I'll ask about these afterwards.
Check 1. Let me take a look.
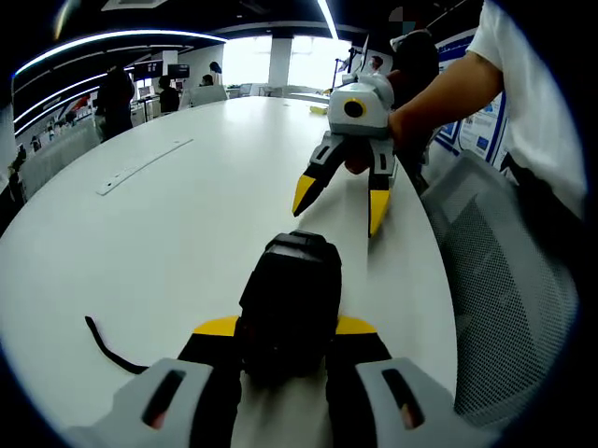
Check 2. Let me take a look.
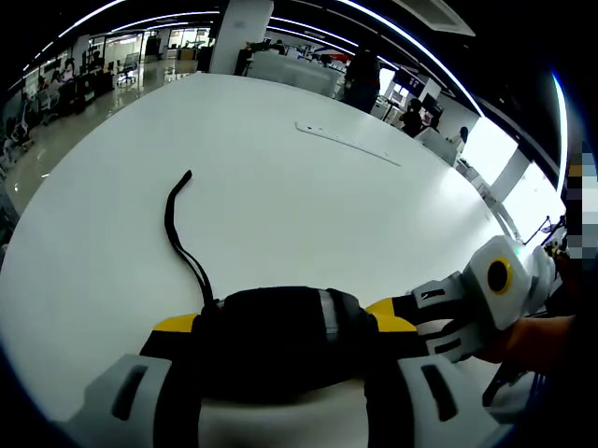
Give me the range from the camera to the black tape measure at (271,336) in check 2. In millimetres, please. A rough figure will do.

61

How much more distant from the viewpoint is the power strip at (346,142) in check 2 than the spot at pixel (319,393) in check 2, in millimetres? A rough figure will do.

314

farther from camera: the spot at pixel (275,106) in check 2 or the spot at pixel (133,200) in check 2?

spot at pixel (275,106) in check 2

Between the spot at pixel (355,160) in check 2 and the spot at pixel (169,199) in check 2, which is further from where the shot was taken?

spot at pixel (355,160) in check 2

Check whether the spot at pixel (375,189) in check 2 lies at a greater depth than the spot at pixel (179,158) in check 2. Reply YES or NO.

YES

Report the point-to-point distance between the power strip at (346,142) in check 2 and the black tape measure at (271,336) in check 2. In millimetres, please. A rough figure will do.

453

